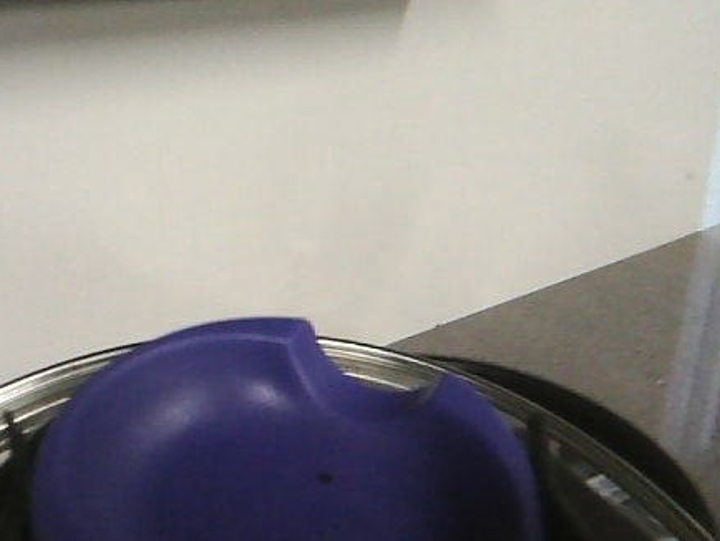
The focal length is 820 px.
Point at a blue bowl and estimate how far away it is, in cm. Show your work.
Location: (249, 511)
Opposite edges: (34, 497), (536, 497)
Size in the image = 536 - 34 = 502 px
True size ≈ 5.6 cm
Distance = focal length × true size / size in the image = 820 × 5.6 / 502 = 9.1 cm
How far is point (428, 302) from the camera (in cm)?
62.5
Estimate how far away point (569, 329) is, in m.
0.636
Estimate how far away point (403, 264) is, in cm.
59.5
